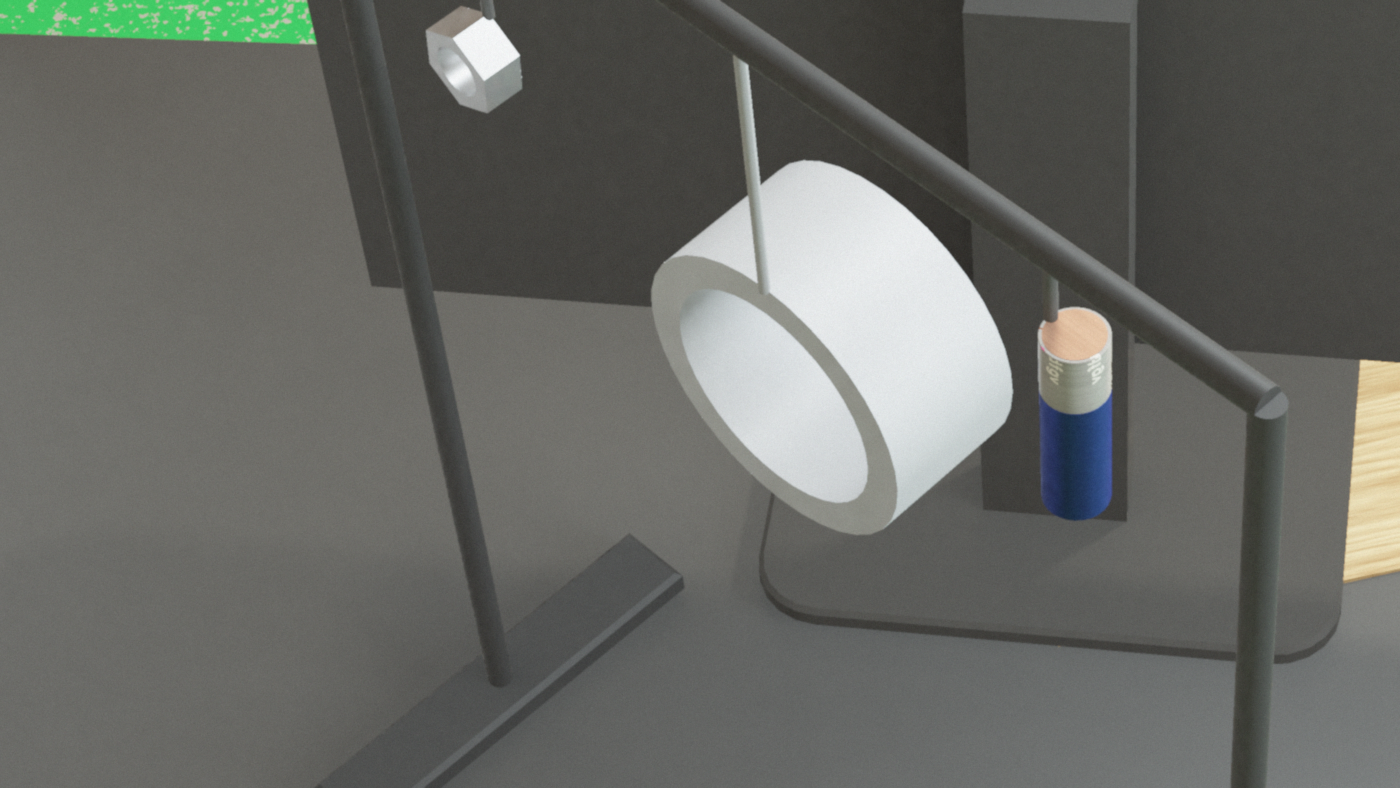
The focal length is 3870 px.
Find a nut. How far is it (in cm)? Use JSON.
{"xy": [474, 59], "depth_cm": 110.3}
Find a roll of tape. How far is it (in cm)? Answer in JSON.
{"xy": [857, 328], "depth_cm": 107.6}
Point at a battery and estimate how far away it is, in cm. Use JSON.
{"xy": [1075, 413], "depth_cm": 97.0}
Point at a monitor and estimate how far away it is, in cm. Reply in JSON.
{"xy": [1071, 126], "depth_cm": 130.6}
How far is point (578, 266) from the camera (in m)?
1.449
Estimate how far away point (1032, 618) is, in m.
1.447
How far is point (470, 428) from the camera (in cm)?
154.2
